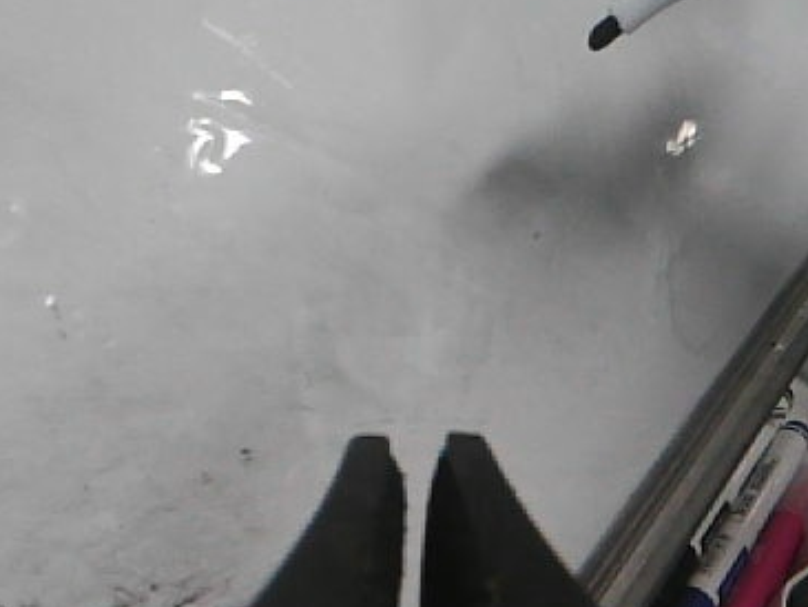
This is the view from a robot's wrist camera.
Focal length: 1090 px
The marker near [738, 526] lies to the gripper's right.
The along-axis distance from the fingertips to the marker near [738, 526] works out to 30 cm.
